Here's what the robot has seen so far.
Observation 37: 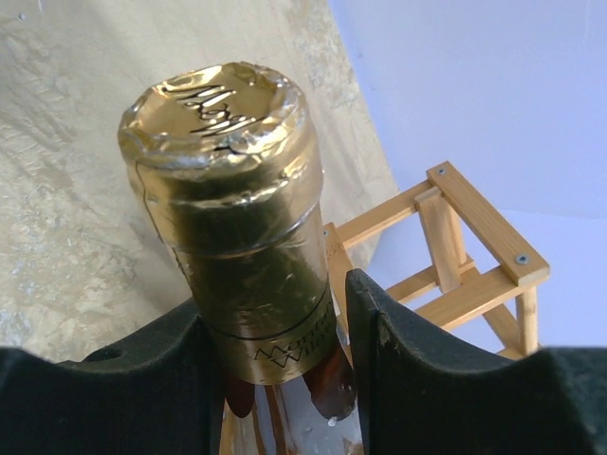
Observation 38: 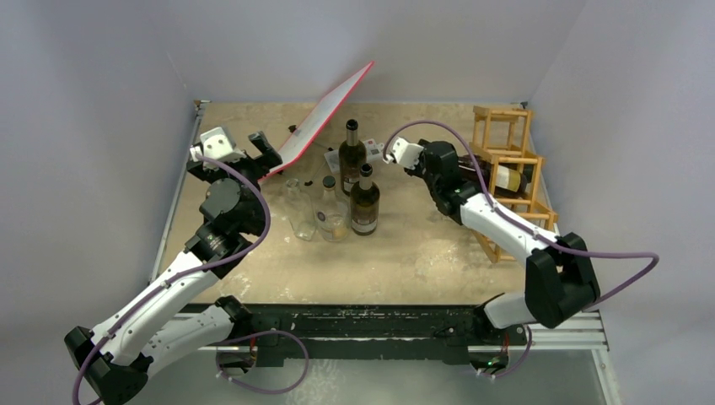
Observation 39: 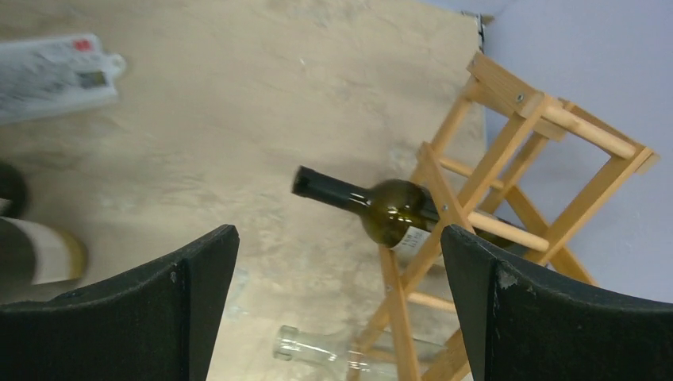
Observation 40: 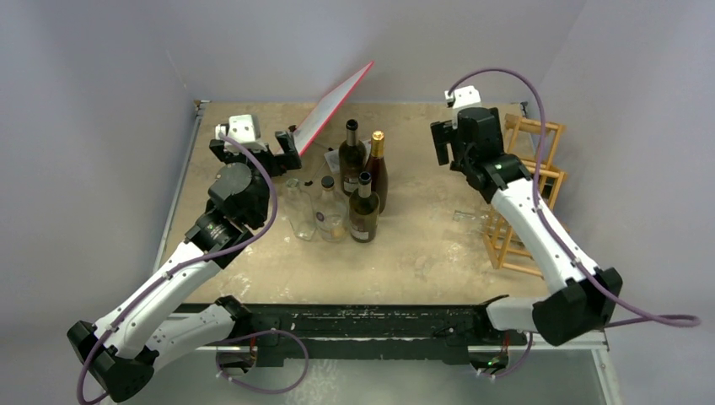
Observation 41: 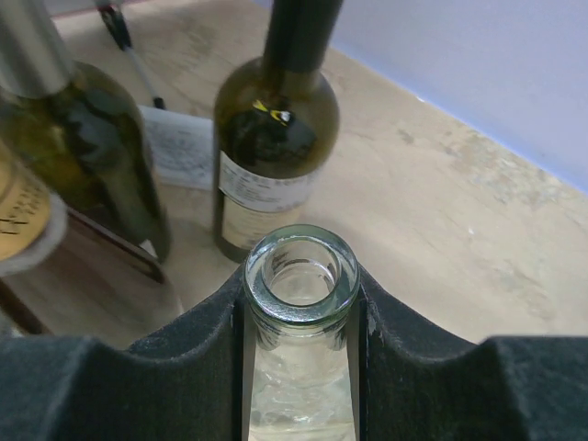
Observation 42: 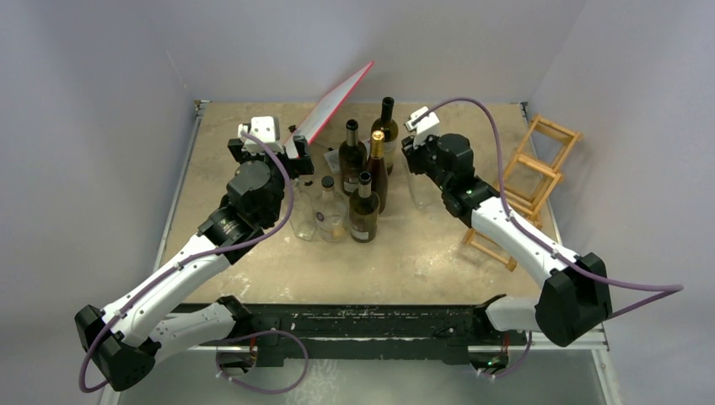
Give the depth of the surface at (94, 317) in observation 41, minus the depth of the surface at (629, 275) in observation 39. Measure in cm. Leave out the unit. -18.8
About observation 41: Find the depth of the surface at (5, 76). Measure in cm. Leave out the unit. 15.9
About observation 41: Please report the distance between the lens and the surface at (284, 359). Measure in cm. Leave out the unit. 13.2
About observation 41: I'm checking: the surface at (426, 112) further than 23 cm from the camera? Yep.
